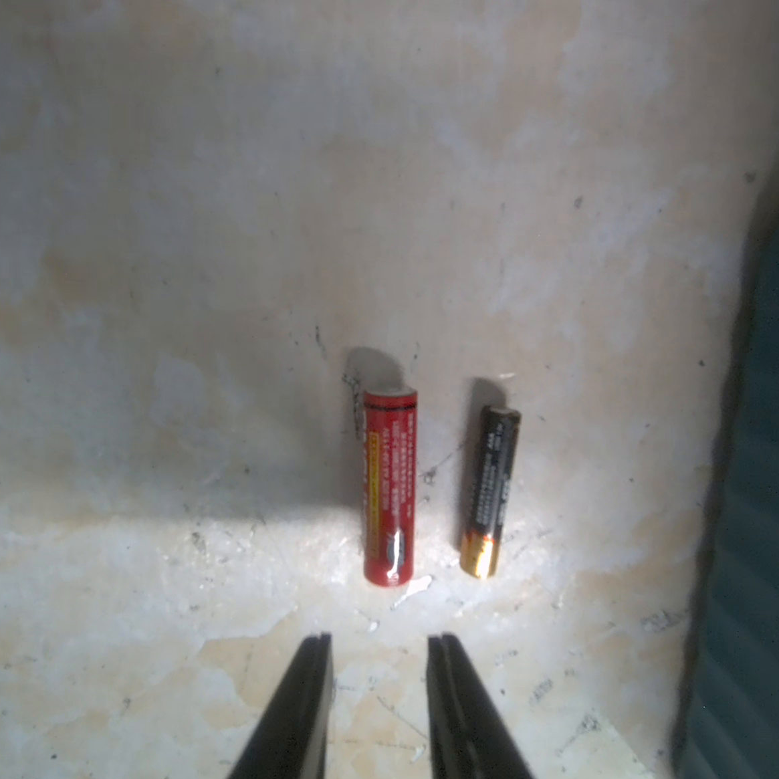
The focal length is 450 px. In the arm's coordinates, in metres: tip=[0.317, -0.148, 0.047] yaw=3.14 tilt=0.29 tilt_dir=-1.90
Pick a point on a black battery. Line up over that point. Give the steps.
Black battery: at (490, 491)
Where the gripper would land: (384, 597)
Error right in the image: about 0.028 m
Error up in the image: about 0.025 m
Image right, in the arm's axes = (cos(yaw), sin(yaw)) = (cos(3.14), sin(3.14)) = (-1.000, 0.002)
Image up, in the arm's axes = (-sin(yaw), cos(yaw)) = (-0.002, -1.000)
Move = error right * image right + error up * image up = 0.028 * (-1.000, 0.002) + 0.025 * (-0.002, -1.000) = (-0.028, -0.025) m
Target = tip + move = (0.317, -0.148) + (-0.028, -0.025) = (0.289, -0.173) m
Distance to move = sqrt((-0.028)^2 + (-0.025)^2) = 0.038 m
Lined up before moving (within 0.02 m)? 0.038 >= 0.02, so no
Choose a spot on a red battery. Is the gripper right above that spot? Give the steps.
Red battery: at (390, 487)
Where the gripper would land: (384, 597)
Error right in the image: about 0.002 m
Error up in the image: about 0.028 m
Image right, in the arm's axes = (cos(yaw), sin(yaw)) = (cos(3.14), sin(3.14)) = (-1.000, 0.002)
Image up, in the arm's axes = (-sin(yaw), cos(yaw)) = (-0.002, -1.000)
Move = error right * image right + error up * image up = 0.002 * (-1.000, 0.002) + 0.028 * (-0.002, -1.000) = (-0.002, -0.028) m
Target = tip + move = (0.317, -0.148) + (-0.002, -0.028) = (0.315, -0.176) m
Distance to move = sqrt((-0.002)^2 + (-0.028)^2) = 0.028 m
Lined up (within 0.02 m)? 0.028 >= 0.02, so no
